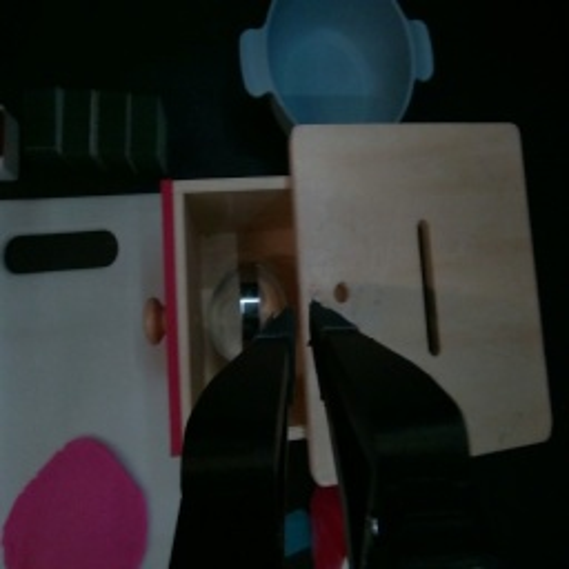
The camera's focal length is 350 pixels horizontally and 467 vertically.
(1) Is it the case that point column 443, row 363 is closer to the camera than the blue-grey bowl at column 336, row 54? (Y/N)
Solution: Y.
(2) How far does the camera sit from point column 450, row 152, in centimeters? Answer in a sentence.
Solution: From where the picture was taken, point column 450, row 152 is about 20.9 centimeters away.
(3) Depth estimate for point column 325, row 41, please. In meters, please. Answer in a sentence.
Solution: From where the picture was taken, point column 325, row 41 is about 0.314 meters away.
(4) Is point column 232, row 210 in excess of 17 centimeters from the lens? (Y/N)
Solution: Y.
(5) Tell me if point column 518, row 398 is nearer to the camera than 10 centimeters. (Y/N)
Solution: N.
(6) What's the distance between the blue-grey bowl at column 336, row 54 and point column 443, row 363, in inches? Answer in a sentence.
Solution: Measured in 3D, the distance from the blue-grey bowl at column 336, row 54 to point column 443, row 363 is 9.0 inches.
